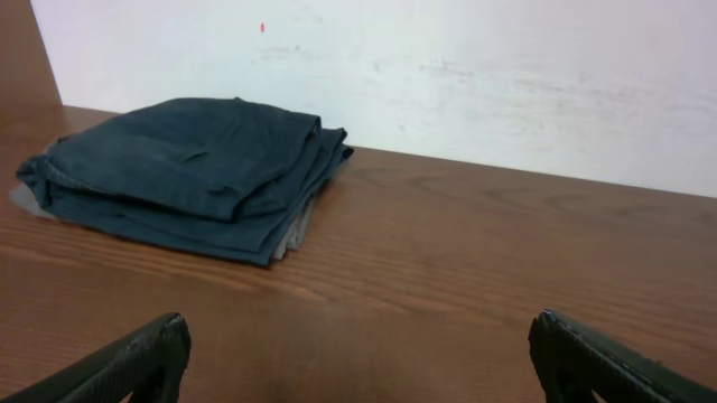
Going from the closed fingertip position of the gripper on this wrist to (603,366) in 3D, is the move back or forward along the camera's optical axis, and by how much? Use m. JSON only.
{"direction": "back", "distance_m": 0.026}

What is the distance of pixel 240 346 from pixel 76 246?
0.200m

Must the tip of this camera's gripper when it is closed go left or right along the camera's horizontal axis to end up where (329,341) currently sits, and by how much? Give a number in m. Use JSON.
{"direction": "left", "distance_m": 0.023}

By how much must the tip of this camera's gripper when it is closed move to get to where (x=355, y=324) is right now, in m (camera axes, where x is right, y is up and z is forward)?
(-0.003, -0.067, 0.206)

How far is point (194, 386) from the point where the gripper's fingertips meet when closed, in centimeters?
20.4

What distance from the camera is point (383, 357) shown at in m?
0.278

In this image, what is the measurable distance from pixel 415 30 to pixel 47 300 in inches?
19.88

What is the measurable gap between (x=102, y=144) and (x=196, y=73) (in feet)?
0.737

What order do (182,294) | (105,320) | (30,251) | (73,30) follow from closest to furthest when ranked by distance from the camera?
(105,320) < (182,294) < (30,251) < (73,30)

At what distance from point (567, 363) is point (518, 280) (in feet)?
1.037

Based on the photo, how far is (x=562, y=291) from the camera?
364mm

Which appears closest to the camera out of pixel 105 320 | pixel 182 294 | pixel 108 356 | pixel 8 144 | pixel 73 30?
pixel 108 356

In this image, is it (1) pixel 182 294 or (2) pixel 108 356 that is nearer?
(2) pixel 108 356

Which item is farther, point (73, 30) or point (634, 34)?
point (73, 30)

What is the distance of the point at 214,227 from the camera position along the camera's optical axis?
0.337 m

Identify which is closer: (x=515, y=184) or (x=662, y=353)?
(x=662, y=353)

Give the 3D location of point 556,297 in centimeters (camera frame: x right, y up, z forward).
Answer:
(19.3, -9.4, 35.7)

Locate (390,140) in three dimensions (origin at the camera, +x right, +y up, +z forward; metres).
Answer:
(0.048, 0.102, 0.597)

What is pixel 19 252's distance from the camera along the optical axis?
324mm

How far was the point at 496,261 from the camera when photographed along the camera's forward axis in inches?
15.52

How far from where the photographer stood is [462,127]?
57.5 cm

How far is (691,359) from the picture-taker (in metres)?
0.310

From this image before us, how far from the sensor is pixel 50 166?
34.3cm

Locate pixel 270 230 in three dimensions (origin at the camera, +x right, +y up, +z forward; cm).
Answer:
(-8.5, -2.6, 34.2)

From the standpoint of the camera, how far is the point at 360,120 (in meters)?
0.582

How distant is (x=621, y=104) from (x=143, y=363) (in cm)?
65.9

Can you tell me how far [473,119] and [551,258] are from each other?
25.2 cm
